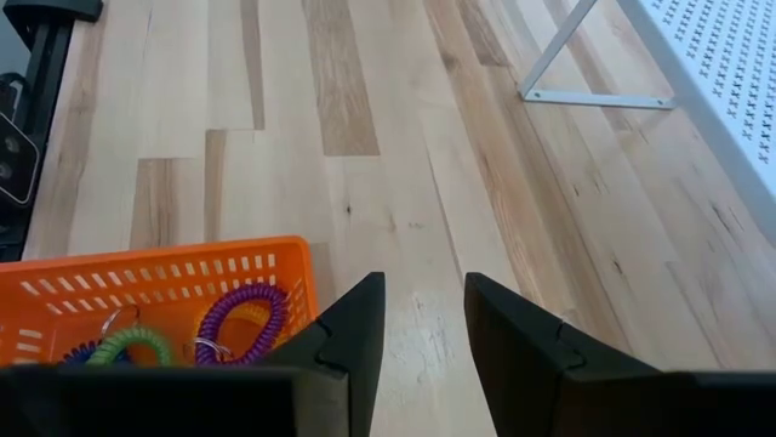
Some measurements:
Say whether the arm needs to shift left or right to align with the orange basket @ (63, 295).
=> left
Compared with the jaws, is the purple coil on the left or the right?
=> left
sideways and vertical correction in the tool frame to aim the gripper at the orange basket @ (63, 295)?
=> 17.6 cm to the left / 5.0 cm down
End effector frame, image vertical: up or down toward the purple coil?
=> down
